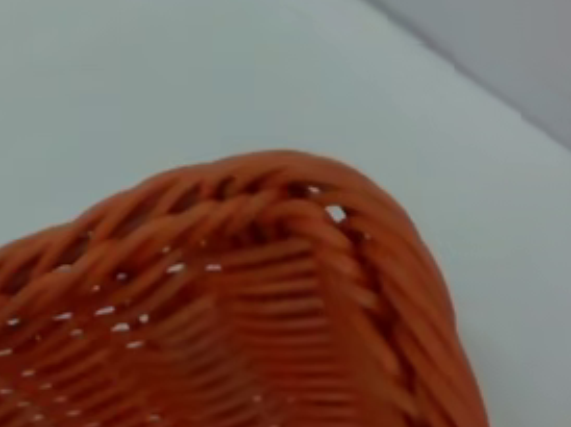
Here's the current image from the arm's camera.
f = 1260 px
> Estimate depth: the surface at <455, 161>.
About 44.6 cm.
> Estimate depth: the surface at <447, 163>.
About 44.6 cm.
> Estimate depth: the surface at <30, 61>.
About 51.3 cm.
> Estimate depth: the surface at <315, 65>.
About 48.5 cm.
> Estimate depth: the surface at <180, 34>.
About 50.9 cm.
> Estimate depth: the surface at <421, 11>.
About 46.5 cm.
